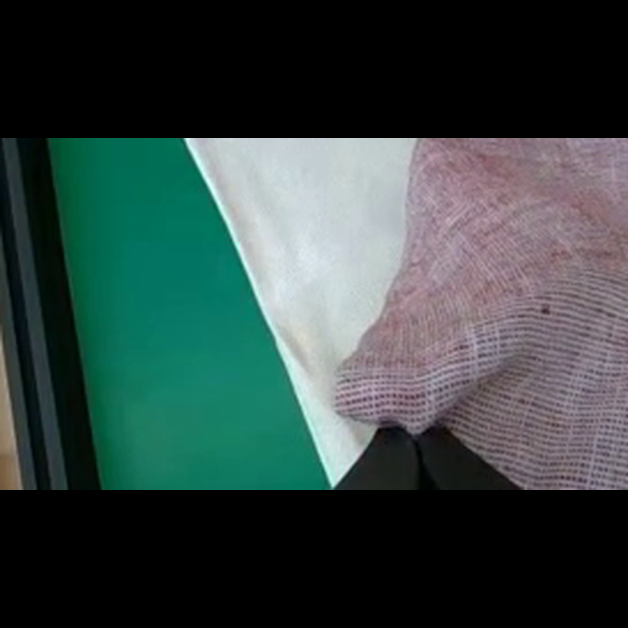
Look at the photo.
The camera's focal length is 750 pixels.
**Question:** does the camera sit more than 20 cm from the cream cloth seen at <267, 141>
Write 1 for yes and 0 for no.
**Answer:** 1

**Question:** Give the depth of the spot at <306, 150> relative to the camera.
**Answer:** Seen from the camera, the spot at <306, 150> lies at a depth of 27.0 cm.

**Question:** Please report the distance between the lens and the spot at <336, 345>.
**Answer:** The z-distance from the camera to the spot at <336, 345> is 25.7 cm.

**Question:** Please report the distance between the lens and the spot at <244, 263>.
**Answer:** The photo places the spot at <244, 263> at a depth of 26.9 cm.

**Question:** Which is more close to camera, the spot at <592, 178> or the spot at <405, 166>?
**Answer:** Of the spot at <592, 178> and the spot at <405, 166>, nearest the camera position is the spot at <592, 178>.

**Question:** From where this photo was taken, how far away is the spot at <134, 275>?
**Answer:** Looking through the camera, the spot at <134, 275> is about 28.6 cm away.

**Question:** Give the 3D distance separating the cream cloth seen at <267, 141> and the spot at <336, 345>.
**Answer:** A straight line from the cream cloth seen at <267, 141> to the spot at <336, 345> would be 8.0 cm long.

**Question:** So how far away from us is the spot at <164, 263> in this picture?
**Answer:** Judging by eye, the spot at <164, 263> is 28.2 cm from the camera.

